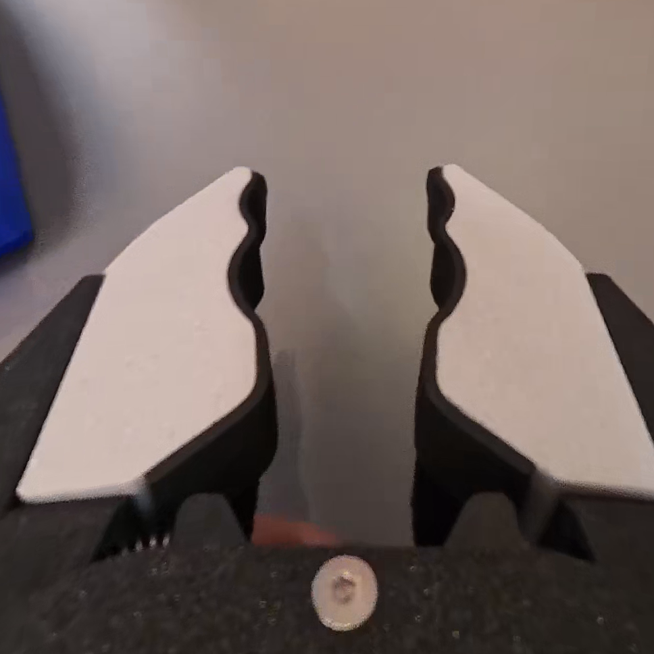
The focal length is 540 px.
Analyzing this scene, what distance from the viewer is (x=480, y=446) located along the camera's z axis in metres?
0.070

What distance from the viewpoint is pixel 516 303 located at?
0.281 feet

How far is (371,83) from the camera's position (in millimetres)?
217

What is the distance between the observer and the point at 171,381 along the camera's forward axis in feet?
0.254

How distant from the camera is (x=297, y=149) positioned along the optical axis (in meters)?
0.213

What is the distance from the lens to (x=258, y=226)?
0.117 m

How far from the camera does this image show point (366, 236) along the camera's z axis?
7.69 inches
